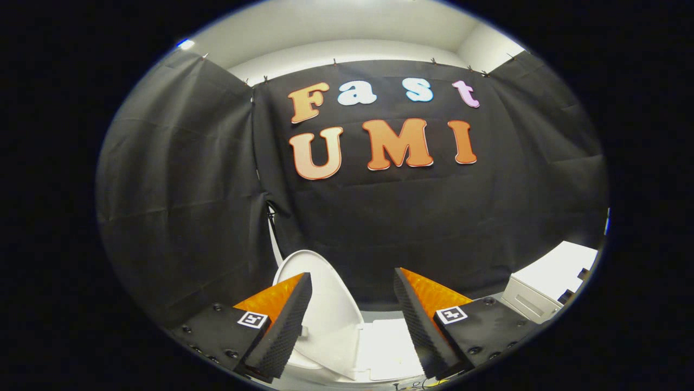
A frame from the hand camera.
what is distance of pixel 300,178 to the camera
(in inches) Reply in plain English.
The depth of pixel 300,178 is 42.7 inches.
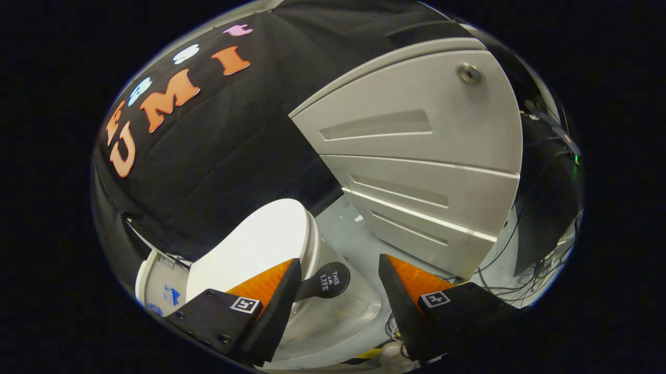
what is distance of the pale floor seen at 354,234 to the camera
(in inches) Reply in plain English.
The depth of the pale floor seen at 354,234 is 34.6 inches.
